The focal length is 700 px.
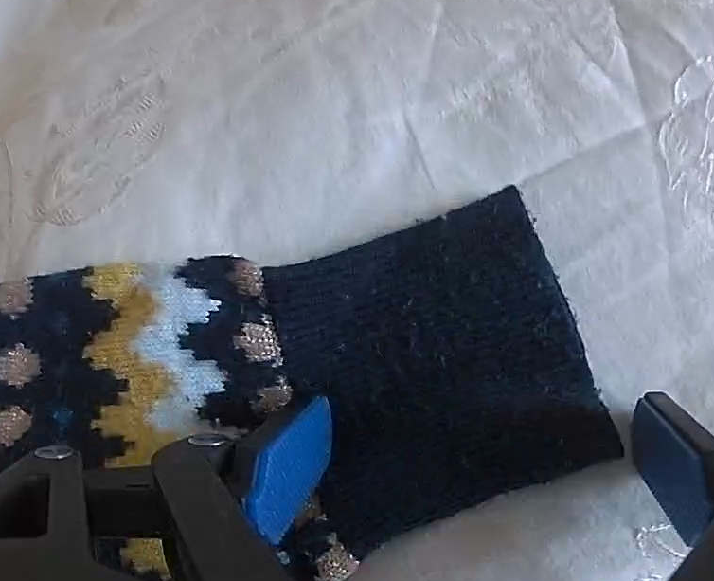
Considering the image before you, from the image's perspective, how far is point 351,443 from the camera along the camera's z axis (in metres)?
0.155

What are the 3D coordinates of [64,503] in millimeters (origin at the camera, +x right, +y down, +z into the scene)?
(-37, 27, 81)

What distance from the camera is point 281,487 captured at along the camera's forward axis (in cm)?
10.8

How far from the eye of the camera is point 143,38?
0.251 meters

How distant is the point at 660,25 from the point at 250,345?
15.3 cm

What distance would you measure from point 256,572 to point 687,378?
0.405 feet

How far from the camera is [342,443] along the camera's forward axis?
156mm

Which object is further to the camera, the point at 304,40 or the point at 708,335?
the point at 304,40

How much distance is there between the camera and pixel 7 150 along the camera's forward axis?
0.238 meters

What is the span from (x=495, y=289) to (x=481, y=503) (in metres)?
0.051

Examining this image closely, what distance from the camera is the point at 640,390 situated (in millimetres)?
155

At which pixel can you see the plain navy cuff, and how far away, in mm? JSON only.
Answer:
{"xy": [449, 372], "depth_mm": 159}

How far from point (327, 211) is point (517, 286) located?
0.053 meters

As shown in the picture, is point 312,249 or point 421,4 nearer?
point 312,249

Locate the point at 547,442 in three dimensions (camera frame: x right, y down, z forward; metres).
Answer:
(0.042, 0.034, 0.151)

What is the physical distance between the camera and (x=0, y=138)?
0.803 feet

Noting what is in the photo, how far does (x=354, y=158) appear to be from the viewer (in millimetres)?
190

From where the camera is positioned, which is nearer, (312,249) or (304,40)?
(312,249)
